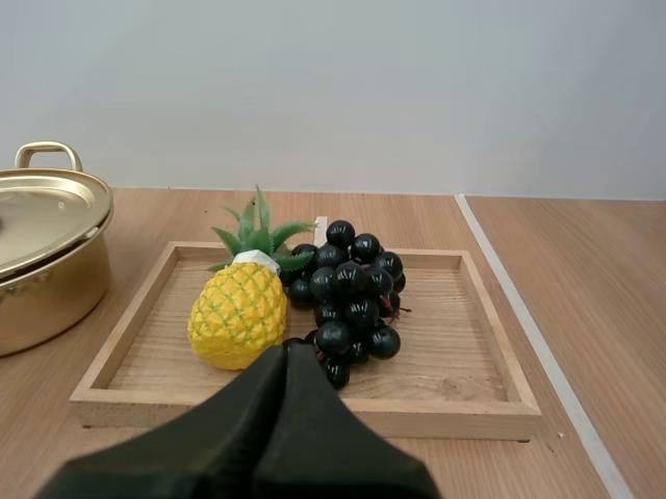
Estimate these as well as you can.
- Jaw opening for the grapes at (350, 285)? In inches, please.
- 0.8in
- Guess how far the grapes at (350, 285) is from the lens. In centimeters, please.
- 24.0cm
